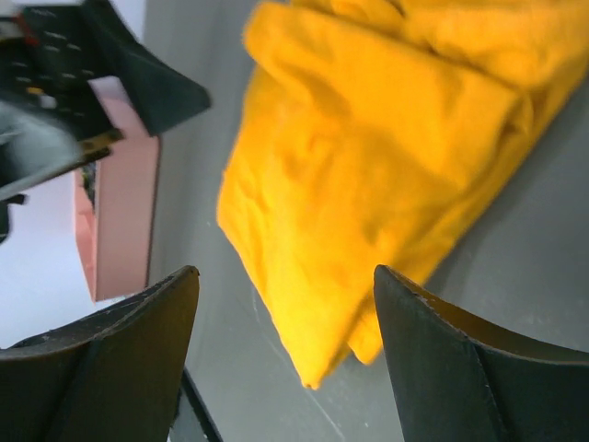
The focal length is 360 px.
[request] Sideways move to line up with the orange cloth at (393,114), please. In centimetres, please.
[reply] 5.4 centimetres right.
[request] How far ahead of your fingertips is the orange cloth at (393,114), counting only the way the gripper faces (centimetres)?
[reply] About 7.8 centimetres.
